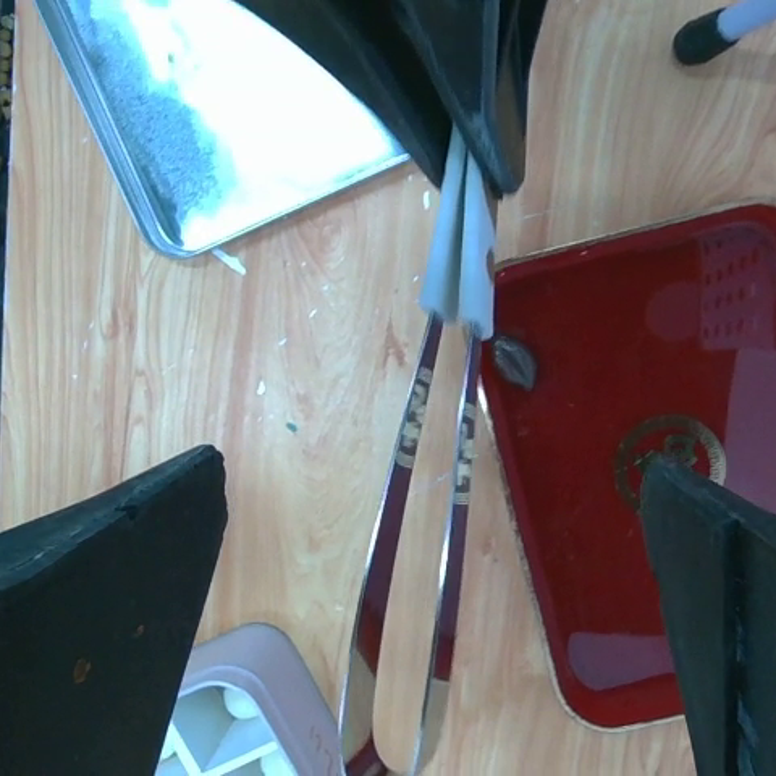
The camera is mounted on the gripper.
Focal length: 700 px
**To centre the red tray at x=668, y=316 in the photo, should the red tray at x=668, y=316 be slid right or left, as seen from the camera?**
left

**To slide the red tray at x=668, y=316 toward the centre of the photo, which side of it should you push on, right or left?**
right

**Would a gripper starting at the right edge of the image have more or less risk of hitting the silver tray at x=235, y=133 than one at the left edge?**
less

